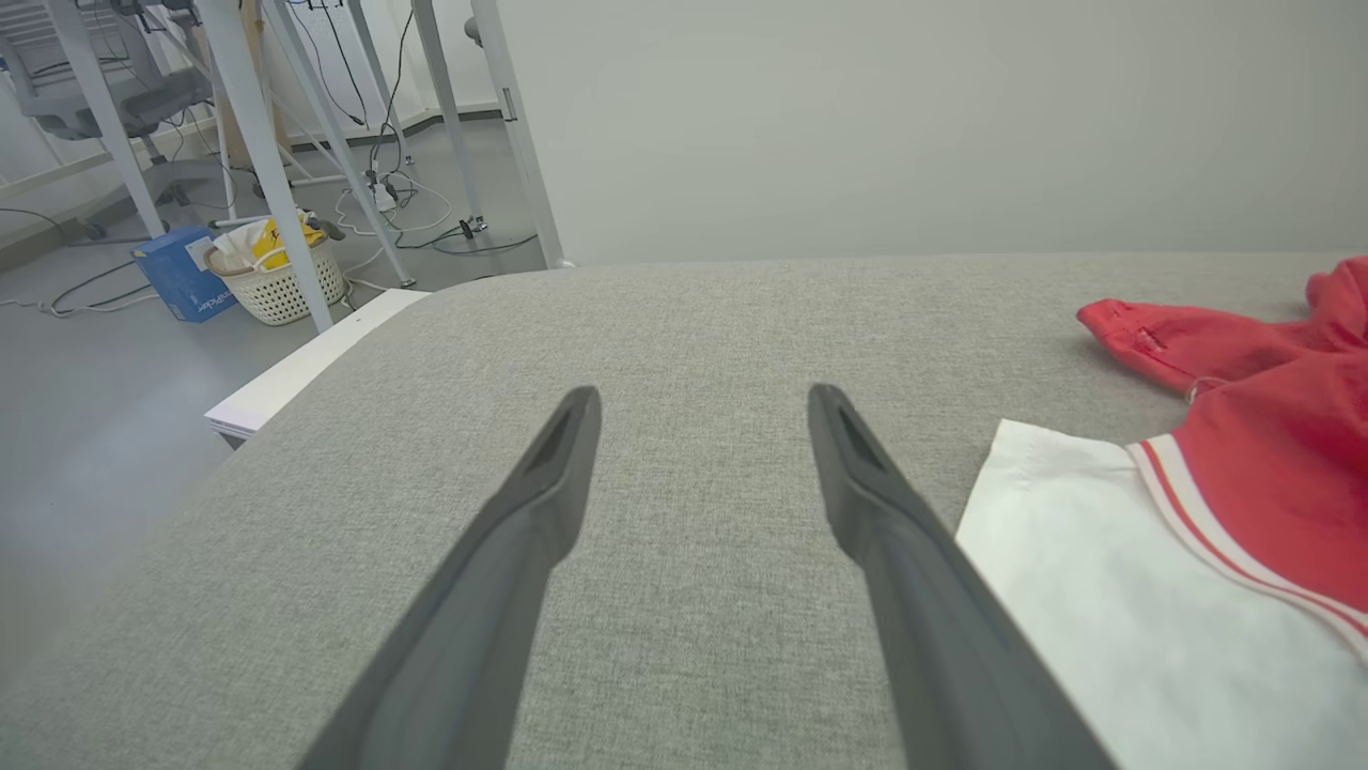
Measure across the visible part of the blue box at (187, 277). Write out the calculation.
Physical size ≈ 21.1 cm
Edges: (166, 233), (207, 317)
Size in pixels = √((207 - 166)² + (317 - 233)²) = 93 px
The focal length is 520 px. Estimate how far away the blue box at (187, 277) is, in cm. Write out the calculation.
Depth = focal length × physical size / size in pixels = 520 × 21.1 / 93 = 118.0 cm
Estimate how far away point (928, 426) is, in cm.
22.2
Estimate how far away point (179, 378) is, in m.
1.099
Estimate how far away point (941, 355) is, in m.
0.259
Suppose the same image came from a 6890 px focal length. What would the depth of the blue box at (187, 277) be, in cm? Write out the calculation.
Depth = focal length × physical size / size in pixels = 6890 × 21.1 / 93 = 1563.2 cm
